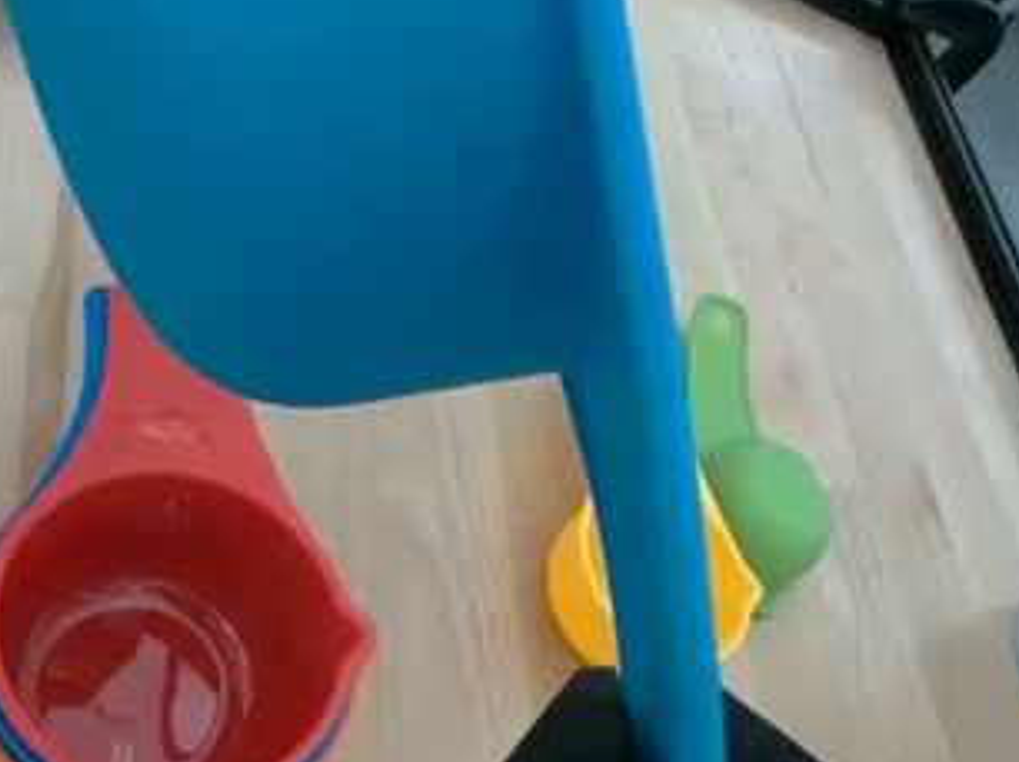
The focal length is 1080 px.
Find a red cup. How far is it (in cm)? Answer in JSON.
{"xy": [164, 623], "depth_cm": 26.8}
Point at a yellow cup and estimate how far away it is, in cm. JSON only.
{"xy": [581, 600], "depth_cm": 32.6}
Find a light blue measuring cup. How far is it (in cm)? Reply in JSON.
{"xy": [334, 91], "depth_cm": 7.8}
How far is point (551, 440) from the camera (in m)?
0.385
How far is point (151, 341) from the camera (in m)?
0.258
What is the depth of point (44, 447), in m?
0.287
